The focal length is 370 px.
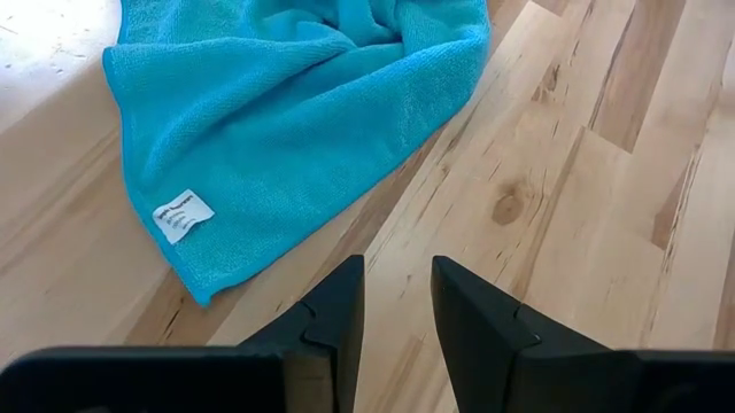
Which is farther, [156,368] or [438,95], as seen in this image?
[438,95]

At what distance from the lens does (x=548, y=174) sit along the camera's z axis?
270mm

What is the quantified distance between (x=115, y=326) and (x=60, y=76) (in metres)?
0.17

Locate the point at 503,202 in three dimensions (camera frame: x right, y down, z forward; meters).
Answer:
(0.092, -0.005, 0.256)

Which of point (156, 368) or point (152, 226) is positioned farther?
point (152, 226)

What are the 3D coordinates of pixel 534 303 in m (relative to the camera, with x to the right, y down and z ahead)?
(0.104, 0.059, 0.233)

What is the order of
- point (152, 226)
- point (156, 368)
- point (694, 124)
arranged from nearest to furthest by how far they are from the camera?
point (156, 368)
point (152, 226)
point (694, 124)

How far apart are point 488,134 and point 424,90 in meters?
0.06

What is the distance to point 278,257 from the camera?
21.9cm

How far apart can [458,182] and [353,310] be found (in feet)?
0.65

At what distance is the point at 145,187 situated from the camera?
0.22 meters

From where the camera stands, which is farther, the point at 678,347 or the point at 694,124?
the point at 694,124

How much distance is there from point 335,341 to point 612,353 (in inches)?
1.50

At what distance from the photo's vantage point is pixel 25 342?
18.7 centimetres

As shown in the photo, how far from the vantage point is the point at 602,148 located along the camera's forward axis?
0.940ft

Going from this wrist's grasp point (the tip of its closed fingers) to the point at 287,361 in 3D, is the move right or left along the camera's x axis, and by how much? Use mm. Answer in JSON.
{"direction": "left", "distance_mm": 18}

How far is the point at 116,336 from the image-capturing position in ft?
0.63

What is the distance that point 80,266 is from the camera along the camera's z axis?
0.20 meters

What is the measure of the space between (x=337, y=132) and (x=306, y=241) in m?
0.07

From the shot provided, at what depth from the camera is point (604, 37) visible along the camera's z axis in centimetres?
33.5

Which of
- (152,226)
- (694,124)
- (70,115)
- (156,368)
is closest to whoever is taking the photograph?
(156,368)

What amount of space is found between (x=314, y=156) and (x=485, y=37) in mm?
161

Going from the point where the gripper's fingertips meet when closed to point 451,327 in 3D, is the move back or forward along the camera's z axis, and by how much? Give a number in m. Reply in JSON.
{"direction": "back", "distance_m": 0.021}

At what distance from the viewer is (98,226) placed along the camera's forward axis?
212 millimetres

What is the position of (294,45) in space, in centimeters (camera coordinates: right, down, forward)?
(-4.8, -10.6, 23.8)

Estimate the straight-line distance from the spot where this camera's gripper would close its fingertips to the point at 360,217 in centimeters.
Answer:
13.0

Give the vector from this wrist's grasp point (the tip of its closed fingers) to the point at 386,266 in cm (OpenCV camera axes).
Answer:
(0.0, 1.6, 11.8)
